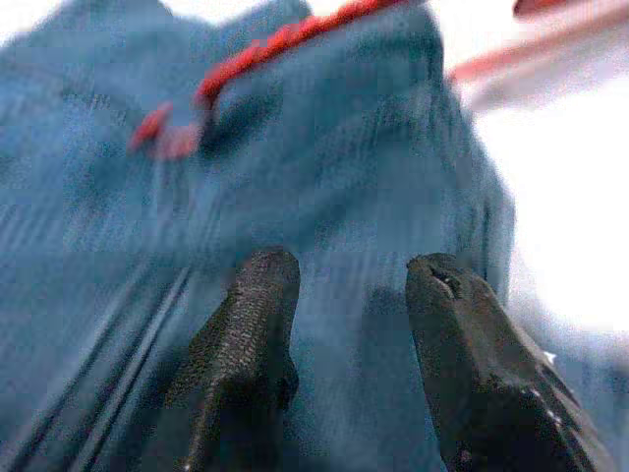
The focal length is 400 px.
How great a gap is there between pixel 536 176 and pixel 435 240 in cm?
5.7

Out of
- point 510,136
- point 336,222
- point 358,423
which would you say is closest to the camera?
point 358,423

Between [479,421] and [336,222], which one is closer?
[479,421]

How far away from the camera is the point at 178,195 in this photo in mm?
119

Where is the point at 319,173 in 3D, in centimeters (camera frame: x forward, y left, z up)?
(12.5, -0.1, 2.0)

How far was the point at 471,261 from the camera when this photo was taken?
0.391ft

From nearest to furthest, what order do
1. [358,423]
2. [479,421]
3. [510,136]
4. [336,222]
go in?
[479,421]
[358,423]
[336,222]
[510,136]

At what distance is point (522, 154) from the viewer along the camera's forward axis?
0.154 m

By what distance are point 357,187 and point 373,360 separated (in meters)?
0.052

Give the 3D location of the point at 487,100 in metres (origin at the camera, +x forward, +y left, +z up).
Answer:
(0.180, -0.076, 0.061)

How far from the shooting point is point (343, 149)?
0.127 metres

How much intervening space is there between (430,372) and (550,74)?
6.83 inches

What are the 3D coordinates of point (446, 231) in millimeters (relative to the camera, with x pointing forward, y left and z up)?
(122, -39, 2)

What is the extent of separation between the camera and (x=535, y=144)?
0.159m

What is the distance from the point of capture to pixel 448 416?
0.227ft

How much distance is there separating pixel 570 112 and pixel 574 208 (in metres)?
0.057

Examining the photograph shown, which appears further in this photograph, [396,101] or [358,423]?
[396,101]

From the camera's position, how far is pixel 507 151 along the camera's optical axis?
15.5 cm

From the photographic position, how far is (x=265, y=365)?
6.3cm

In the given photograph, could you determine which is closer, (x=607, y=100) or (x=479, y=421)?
(x=479, y=421)

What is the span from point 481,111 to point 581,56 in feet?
0.216

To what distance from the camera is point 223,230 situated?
115mm

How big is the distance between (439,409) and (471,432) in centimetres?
1.1
